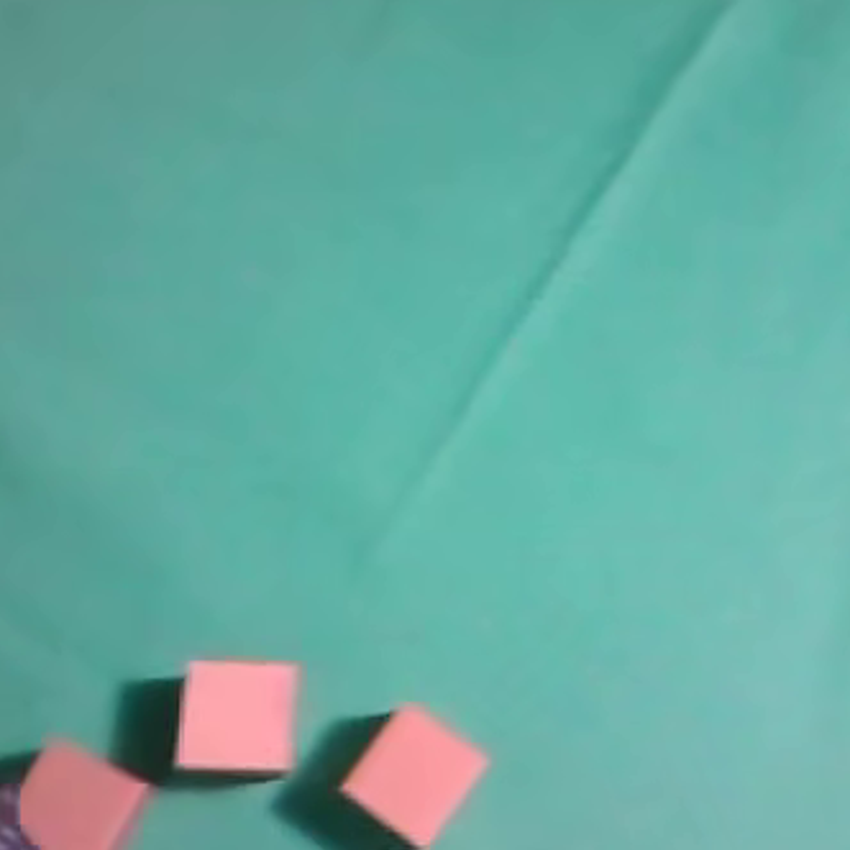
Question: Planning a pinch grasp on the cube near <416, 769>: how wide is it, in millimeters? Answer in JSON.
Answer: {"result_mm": 29}

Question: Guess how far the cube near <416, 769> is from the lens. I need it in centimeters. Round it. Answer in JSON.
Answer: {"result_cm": 35}

